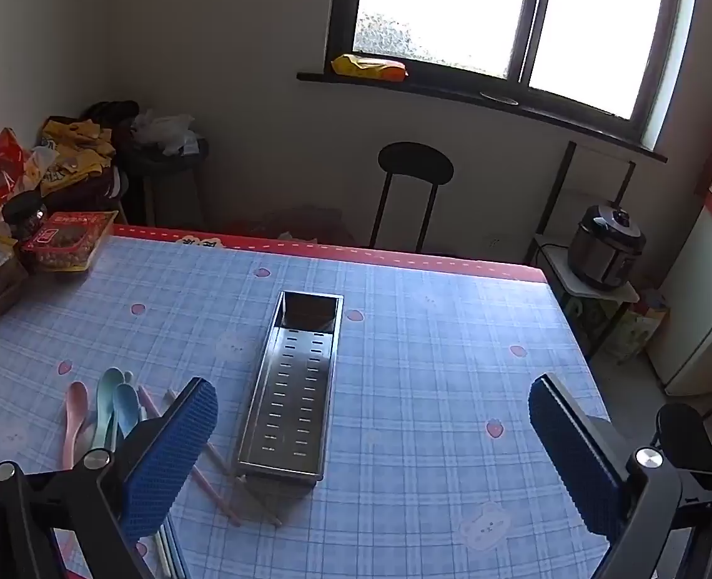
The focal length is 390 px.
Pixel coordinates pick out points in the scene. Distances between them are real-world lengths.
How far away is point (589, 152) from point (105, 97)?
1.94 meters

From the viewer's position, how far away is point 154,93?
3.784 ft

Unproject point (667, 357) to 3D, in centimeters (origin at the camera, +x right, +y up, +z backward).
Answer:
(153.7, -36.7, -141.9)

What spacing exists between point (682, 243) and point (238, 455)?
2.19 meters

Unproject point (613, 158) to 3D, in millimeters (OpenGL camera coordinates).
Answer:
(1089, 542, -1288)

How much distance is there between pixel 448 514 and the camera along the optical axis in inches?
14.69

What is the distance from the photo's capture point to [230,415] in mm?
446

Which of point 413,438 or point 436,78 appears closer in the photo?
point 413,438

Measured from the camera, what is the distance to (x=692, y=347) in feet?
4.12

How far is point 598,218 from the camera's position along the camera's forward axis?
3.844 feet

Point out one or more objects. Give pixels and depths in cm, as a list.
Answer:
- stool (414, 168): 118.9 cm
- chopsticks (214, 494): 36.1 cm
- spoons (103, 411): 38.9 cm
- perforated steel utensil tray (294, 389): 48.8 cm

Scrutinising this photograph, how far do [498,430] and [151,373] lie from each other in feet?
1.56

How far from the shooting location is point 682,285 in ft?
4.47

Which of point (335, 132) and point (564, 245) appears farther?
point (564, 245)

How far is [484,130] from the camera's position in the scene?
126.5 cm

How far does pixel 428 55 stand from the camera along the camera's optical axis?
1.22 metres

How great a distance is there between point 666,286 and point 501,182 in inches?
43.00

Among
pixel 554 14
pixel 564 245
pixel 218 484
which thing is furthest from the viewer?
pixel 564 245
